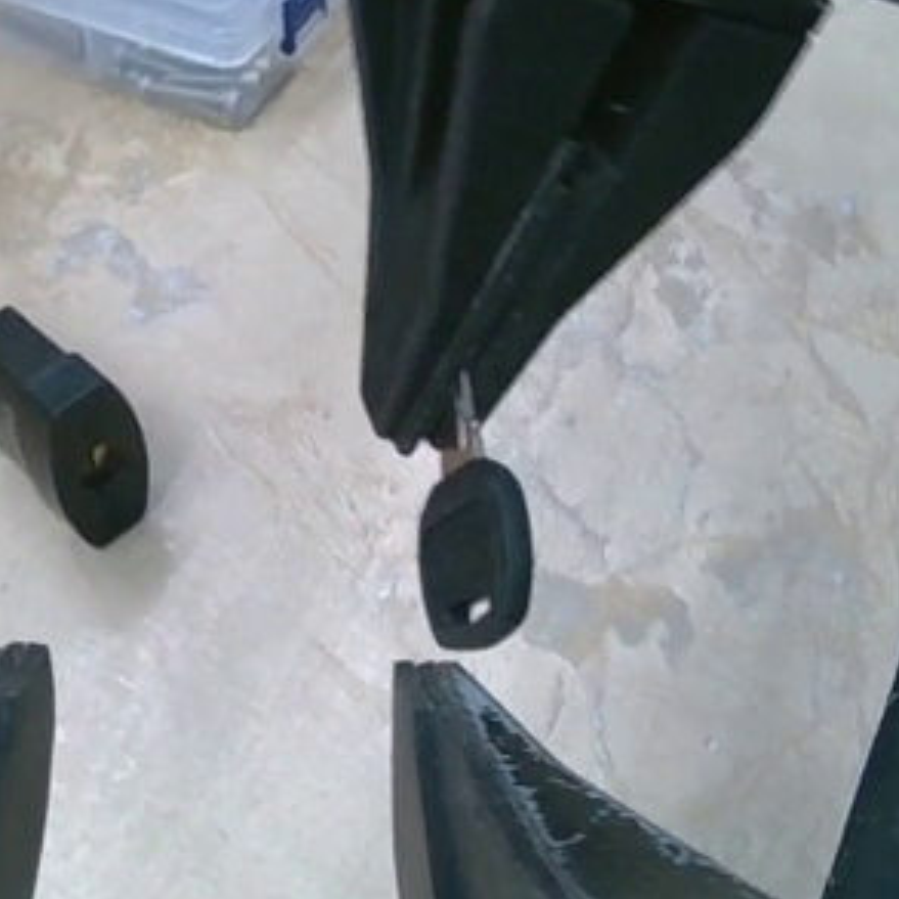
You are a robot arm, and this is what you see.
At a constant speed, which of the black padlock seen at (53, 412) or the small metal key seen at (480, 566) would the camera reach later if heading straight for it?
The black padlock
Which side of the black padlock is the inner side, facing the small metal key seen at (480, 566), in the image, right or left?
Right
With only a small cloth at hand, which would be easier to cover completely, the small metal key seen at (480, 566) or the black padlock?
The small metal key
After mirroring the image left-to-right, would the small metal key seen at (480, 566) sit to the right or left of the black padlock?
Left
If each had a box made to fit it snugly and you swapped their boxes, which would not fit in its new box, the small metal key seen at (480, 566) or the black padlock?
The black padlock
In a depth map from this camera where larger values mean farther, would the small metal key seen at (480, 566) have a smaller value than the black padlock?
Yes
